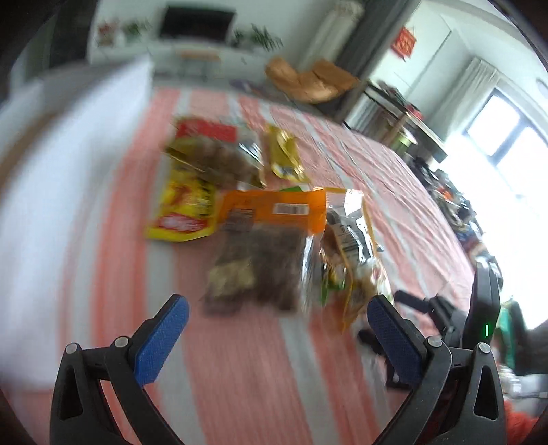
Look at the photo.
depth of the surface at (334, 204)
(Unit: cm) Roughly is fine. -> I'd say 22 centimetres.
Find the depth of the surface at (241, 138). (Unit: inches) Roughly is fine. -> Approximately 9 inches.
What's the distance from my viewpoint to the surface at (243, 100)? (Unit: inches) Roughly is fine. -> The camera is 17 inches from the surface at (243, 100).
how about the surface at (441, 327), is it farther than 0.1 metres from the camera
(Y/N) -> Y.
